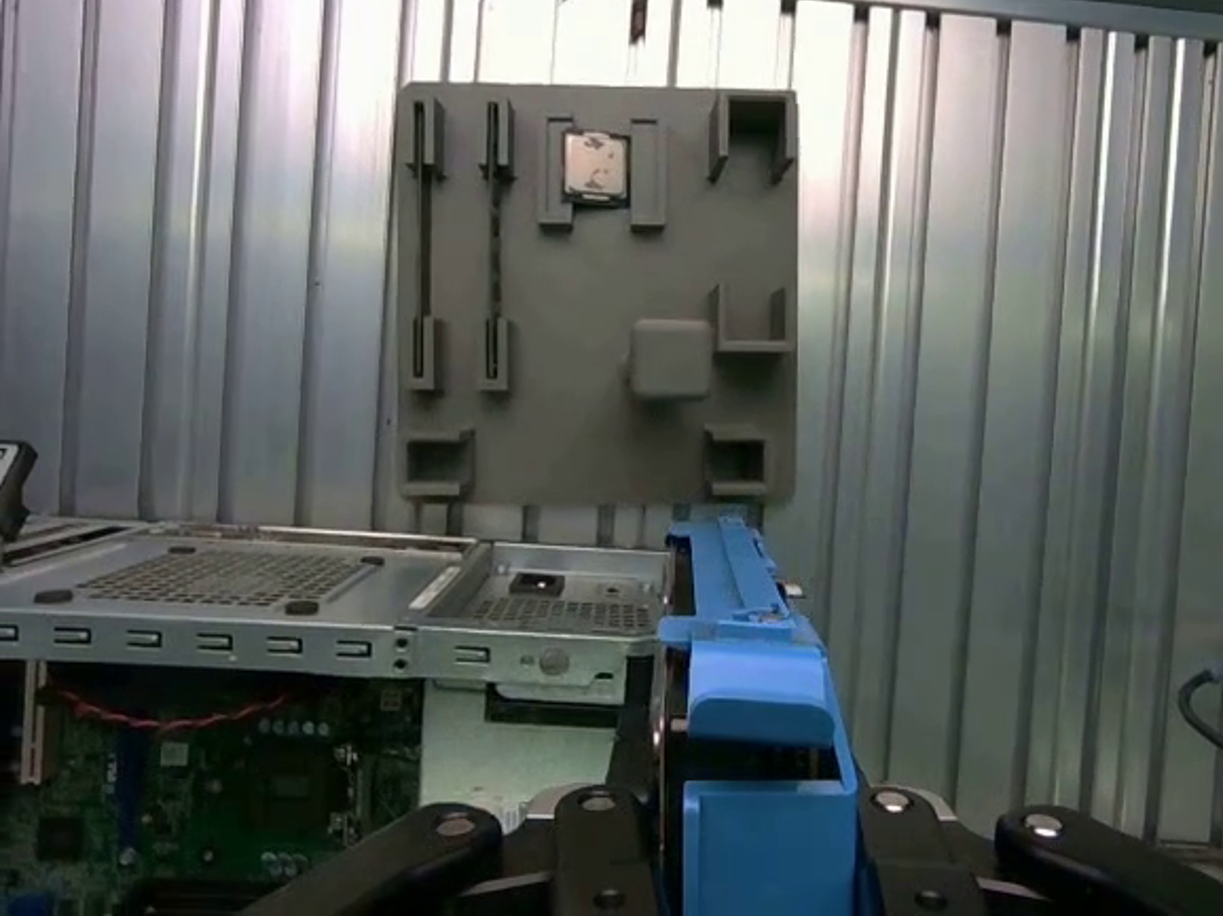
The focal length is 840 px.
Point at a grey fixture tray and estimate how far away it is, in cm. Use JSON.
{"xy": [599, 237], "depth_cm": 43.2}
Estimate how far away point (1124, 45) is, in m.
0.46
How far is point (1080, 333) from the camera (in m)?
0.46
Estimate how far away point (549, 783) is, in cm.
28.6
